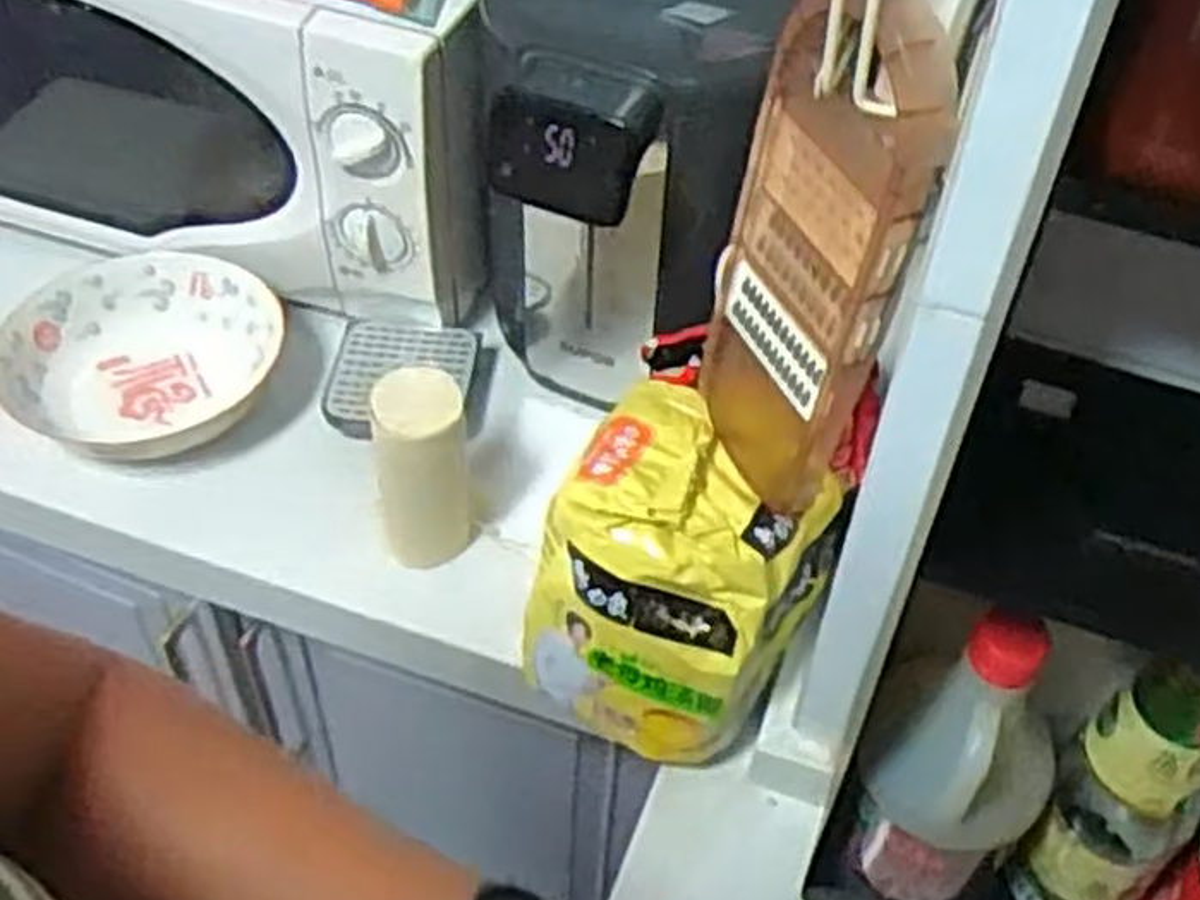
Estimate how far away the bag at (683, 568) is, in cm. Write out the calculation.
Edges: (703, 398), (538, 690)
Real size: about 18.9 cm
Size in the image = sqrt((703 - 538)^2 + (690 - 398)^2) = 335 px
Focal length: about 1240 px
Distance from the camera = focal length * real size / size in the image = 1240 * 18.9 / 335 = 70.0 cm
